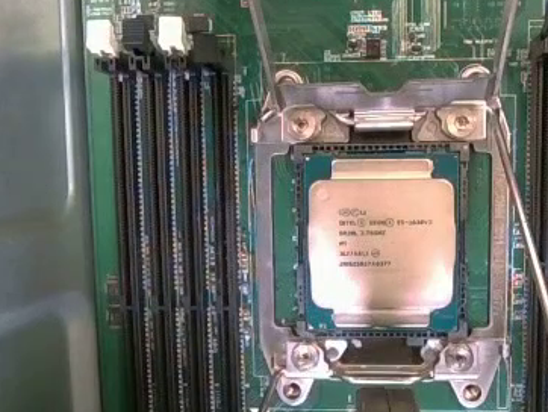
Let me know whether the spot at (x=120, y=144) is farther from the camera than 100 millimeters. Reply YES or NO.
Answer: YES.
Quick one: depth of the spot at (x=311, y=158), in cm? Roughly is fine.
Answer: 17
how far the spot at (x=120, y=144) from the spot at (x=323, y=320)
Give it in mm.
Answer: 80
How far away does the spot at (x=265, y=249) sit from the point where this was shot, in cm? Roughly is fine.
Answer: 18
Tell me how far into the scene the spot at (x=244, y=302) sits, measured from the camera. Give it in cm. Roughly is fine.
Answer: 19
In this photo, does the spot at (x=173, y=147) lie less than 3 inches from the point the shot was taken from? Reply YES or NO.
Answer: NO.
